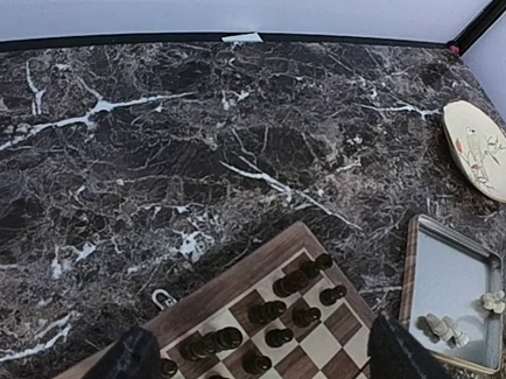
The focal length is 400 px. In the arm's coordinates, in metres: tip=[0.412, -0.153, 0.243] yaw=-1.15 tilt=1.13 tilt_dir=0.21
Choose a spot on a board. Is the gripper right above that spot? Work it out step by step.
Board: pixel (318, 372)
Where the gripper would land: (143, 376)
Offset right in the picture ≈ 0.139 m
Offset up in the picture ≈ 0.008 m
Picture right, in the arm's axes = (cos(yaw), sin(yaw)) = (cos(-1.15), sin(-1.15)) = (0.408, -0.913)
Picture up, in the arm's axes = (-sin(yaw), cos(yaw)) = (0.913, 0.408)
Move = offset right × picture right + offset up × picture up = 0.139 × (0.408, -0.913) + 0.008 × (0.913, 0.408) = (0.064, -0.124) m
Goal = tip + move = (0.412, -0.153) + (0.064, -0.124) = (0.476, -0.277) m
Length of the move = √(0.064² + (-0.124)²) = 0.140 m
Lined up (within 0.02 m)? 0.140 ≥ 0.02, so no
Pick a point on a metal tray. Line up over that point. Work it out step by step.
Metal tray: pixel (450, 271)
Where the gripper would land: (143, 376)
Offset right in the picture ≈ 0.357 m
Offset up in the picture ≈ 0.122 m
Picture right, in the arm's axes = (cos(yaw), sin(yaw)) = (cos(-1.15), sin(-1.15)) = (0.408, -0.913)
Picture up, in the arm's axes = (-sin(yaw), cos(yaw)) = (0.913, 0.408)
Move = offset right × picture right + offset up × picture up = 0.357 × (0.408, -0.913) + 0.122 × (0.913, 0.408) = (0.257, -0.276) m
Goal = tip + move = (0.412, -0.153) + (0.257, -0.276) = (0.669, -0.429) m
Length of the move = √(0.257² + (-0.276)²) = 0.377 m
Lined up before moving (within 0.02 m)? 0.377 ≥ 0.02, so no
